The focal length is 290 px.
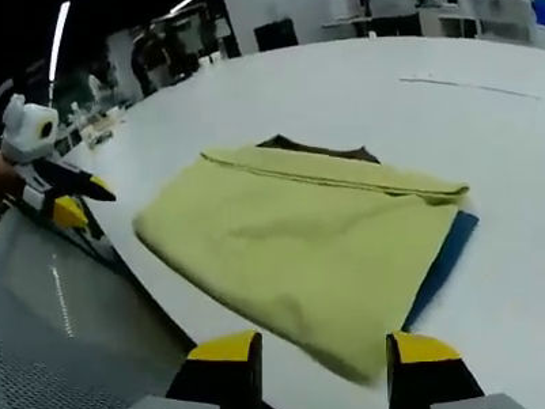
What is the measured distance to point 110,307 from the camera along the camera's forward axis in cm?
26.9

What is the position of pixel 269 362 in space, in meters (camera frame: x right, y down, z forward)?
(-0.005, 0.104, 0.171)

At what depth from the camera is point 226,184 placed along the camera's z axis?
0.356m

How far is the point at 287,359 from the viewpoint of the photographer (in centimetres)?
16.9

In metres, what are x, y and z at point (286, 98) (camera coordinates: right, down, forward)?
(0.024, -0.231, 0.599)

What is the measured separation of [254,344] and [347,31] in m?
3.433

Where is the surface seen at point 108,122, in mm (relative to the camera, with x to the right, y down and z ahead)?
(-857, -407, 1258)

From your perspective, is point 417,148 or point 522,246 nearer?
point 522,246

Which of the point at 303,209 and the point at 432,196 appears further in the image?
the point at 303,209

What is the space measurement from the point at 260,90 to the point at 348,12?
2178 millimetres

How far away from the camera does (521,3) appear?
2.844 ft

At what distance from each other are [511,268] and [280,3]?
314.1cm

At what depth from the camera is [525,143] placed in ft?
0.797

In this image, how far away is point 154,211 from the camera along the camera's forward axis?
354 mm

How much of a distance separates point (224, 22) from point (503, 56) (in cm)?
352.5

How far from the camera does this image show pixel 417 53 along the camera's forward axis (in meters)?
0.659

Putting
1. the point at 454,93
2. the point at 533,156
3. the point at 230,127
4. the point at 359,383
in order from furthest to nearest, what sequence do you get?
the point at 230,127 → the point at 454,93 → the point at 533,156 → the point at 359,383

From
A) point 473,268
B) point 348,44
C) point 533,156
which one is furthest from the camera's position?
point 348,44

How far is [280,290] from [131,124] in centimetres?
114.4

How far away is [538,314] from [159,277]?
32.9 centimetres

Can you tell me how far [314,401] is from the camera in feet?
0.460

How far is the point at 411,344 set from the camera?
0.085 meters
